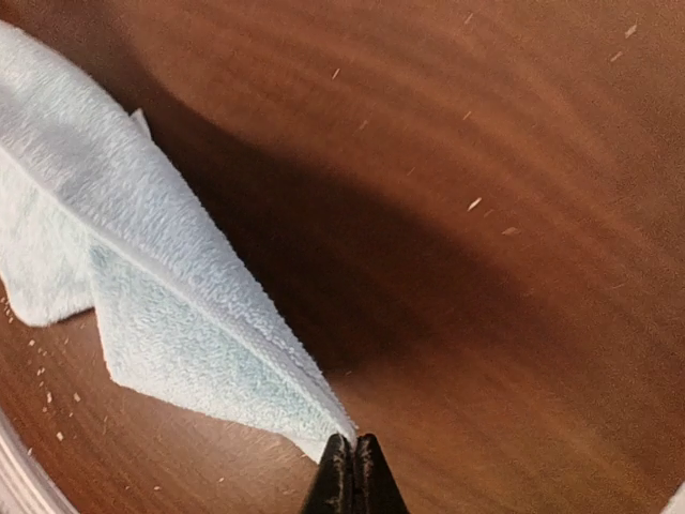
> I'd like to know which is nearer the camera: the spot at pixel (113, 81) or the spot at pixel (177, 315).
spot at pixel (177, 315)
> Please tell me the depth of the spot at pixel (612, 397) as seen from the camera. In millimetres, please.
156
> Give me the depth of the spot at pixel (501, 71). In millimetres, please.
178
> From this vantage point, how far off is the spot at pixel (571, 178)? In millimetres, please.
169
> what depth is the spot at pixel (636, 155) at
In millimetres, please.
163
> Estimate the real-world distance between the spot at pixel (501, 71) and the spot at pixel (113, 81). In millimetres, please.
273
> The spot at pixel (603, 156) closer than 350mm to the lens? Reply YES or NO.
YES
